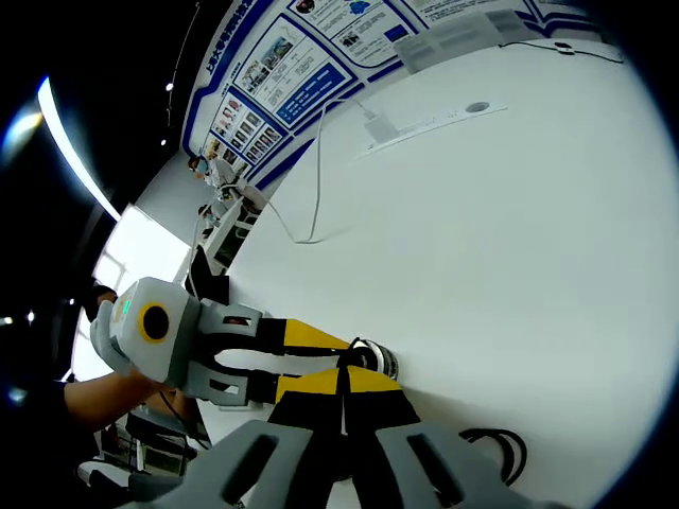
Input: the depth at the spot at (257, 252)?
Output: About 50.0 cm
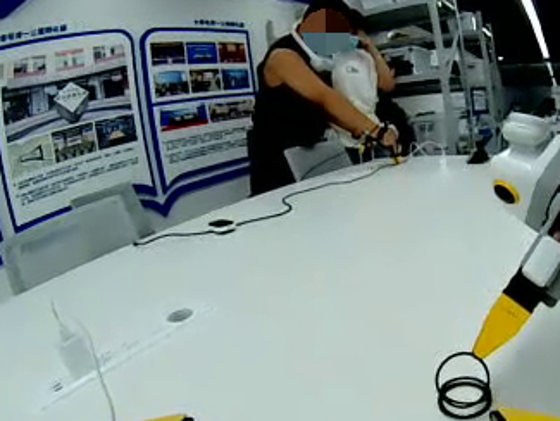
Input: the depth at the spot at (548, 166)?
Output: About 21.7 cm
